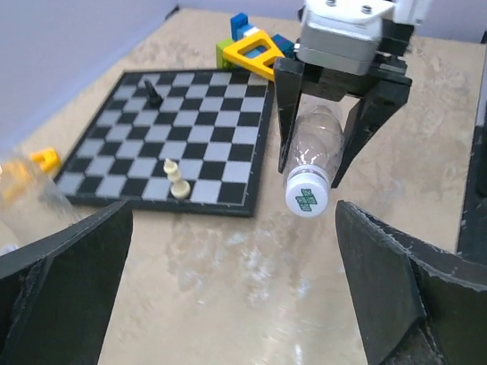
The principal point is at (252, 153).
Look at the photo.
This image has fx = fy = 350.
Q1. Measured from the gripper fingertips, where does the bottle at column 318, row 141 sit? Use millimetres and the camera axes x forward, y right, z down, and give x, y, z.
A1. (125, 61, -34)

